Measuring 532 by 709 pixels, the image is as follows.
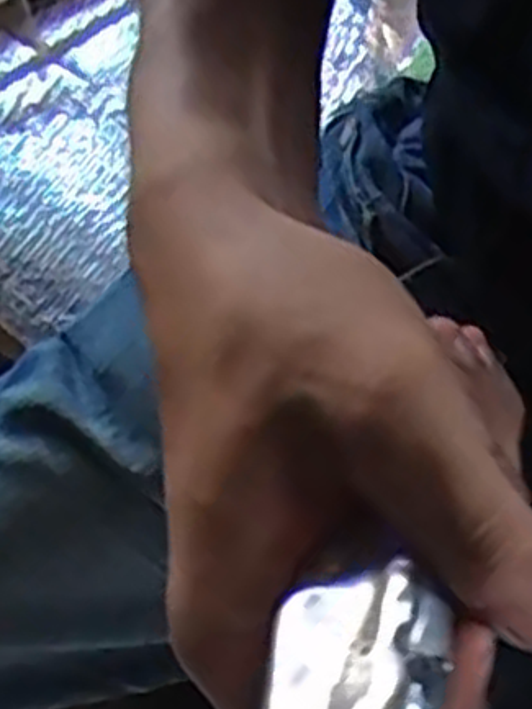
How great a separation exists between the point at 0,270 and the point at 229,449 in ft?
1.546

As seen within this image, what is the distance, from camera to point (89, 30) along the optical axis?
2.267 ft

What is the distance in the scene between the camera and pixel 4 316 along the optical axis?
630 mm

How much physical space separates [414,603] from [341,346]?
47 mm

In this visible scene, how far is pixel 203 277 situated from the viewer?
8.54 inches

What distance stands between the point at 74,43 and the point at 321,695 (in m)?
0.575

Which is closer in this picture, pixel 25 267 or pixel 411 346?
pixel 411 346

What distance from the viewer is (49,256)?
64.4 centimetres

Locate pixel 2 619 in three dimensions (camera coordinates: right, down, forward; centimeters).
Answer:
(-11.5, 11.5, 46.2)

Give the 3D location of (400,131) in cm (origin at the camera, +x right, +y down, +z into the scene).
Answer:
(5.8, -9.5, 48.8)

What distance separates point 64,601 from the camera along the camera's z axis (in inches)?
18.41

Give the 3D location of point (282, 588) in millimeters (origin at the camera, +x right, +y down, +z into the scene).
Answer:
(3, 43, 197)

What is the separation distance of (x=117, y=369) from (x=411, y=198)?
0.476 ft

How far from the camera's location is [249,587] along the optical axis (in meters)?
0.198

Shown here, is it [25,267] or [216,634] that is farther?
[25,267]

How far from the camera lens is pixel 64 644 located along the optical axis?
1.559ft

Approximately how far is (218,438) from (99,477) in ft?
0.885

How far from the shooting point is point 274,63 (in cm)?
28.3

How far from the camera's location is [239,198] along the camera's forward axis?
22.8cm
